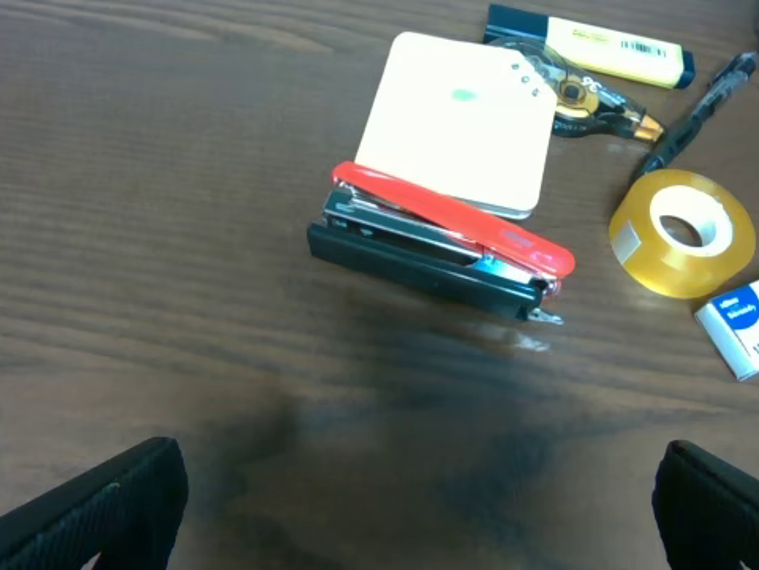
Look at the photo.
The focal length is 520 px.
- If the image were flipped only top to bottom, which side of the stapler located at (x=397, y=230) would the tape roll located at (x=682, y=269) be on, left or right?
- Right
- After a left-right mirror of this image, would the tape roll located at (x=682, y=269) sit in the right or left half?
- Left
